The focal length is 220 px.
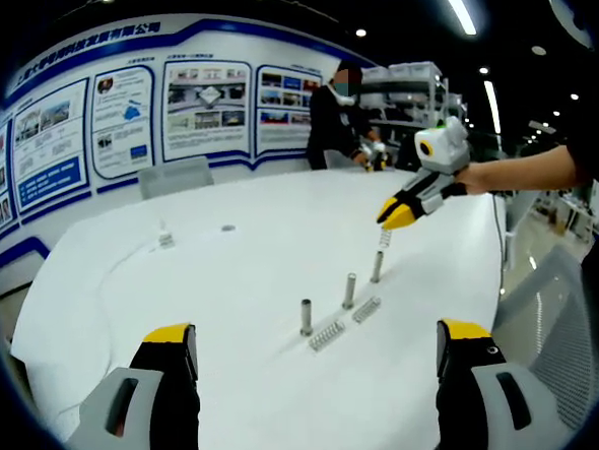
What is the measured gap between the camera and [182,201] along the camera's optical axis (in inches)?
31.34

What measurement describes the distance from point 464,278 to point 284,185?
0.837 meters

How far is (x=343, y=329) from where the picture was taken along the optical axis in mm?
260

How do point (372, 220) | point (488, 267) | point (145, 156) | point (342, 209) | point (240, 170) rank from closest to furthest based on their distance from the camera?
point (488, 267) → point (372, 220) → point (342, 209) → point (145, 156) → point (240, 170)

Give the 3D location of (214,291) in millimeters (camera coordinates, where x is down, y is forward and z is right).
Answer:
(109, 329, -143)

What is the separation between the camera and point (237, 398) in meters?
0.165

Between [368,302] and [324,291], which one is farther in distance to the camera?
[324,291]

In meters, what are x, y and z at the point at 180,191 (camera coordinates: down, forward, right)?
(-0.174, 0.998, -0.628)

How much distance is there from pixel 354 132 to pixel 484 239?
134.7 cm

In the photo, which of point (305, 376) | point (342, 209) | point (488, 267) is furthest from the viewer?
point (342, 209)

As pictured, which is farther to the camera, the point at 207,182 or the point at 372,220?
the point at 207,182

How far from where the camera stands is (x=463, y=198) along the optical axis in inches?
35.91

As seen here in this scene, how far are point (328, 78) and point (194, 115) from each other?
184.1cm

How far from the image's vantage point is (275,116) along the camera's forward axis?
2.253 meters

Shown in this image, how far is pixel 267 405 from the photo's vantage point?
0.161 metres

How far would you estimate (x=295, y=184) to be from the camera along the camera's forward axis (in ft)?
3.364

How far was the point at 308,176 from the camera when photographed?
1.217 metres

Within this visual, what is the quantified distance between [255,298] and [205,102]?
2129 mm

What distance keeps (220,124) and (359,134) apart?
1373 millimetres

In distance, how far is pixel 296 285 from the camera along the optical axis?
1.144ft

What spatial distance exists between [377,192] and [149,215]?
945 millimetres

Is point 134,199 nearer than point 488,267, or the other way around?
point 488,267

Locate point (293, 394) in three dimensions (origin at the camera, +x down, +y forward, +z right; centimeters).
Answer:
(17.8, 17.5, -0.9)
